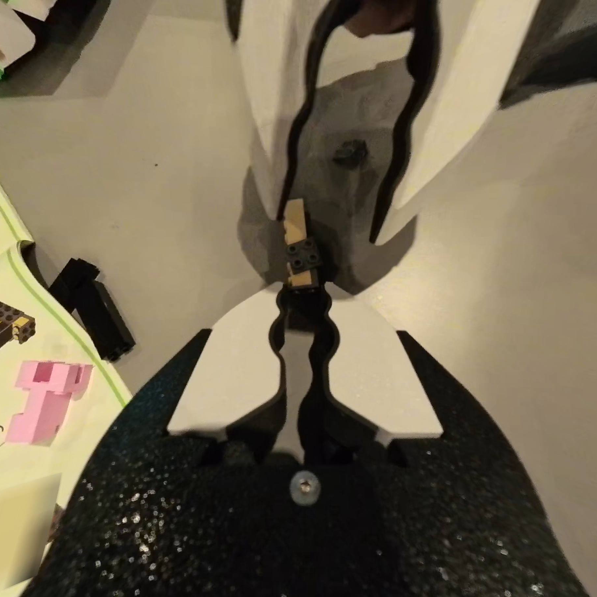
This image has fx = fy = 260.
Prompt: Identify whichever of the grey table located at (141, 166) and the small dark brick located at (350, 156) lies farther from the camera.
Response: the grey table

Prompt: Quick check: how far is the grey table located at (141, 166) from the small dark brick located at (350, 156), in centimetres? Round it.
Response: 15 centimetres

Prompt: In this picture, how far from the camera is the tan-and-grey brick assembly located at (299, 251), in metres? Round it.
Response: 0.13 metres

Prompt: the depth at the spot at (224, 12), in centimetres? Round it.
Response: 23 centimetres

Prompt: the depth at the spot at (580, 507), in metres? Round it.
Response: 0.10 metres

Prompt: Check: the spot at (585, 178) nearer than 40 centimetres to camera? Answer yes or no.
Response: yes

